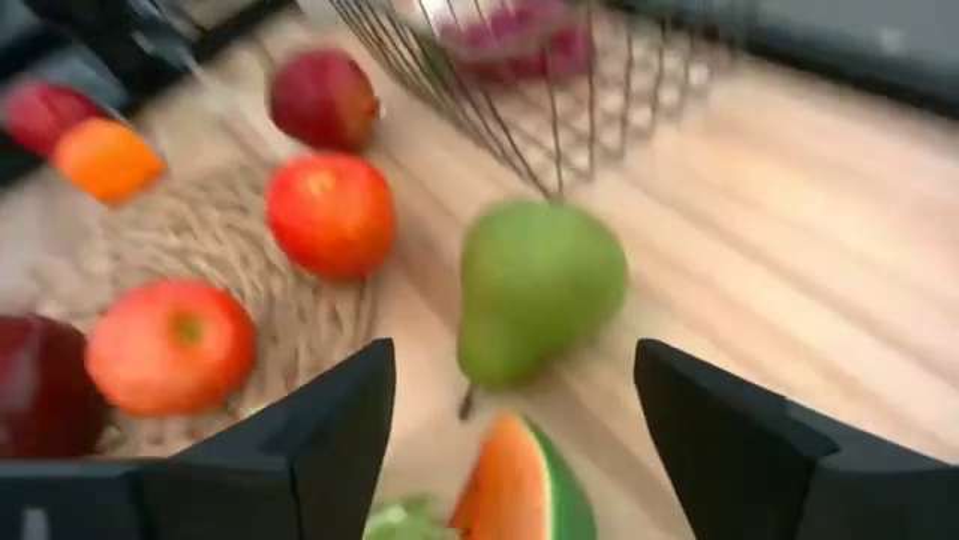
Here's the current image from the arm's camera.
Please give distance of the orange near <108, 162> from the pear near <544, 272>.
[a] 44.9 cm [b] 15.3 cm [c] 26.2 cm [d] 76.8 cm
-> [a]
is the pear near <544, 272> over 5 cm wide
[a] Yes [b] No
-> [a]
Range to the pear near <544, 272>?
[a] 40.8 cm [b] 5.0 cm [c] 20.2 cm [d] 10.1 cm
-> [c]
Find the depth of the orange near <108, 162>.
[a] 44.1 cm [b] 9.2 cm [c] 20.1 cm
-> [a]
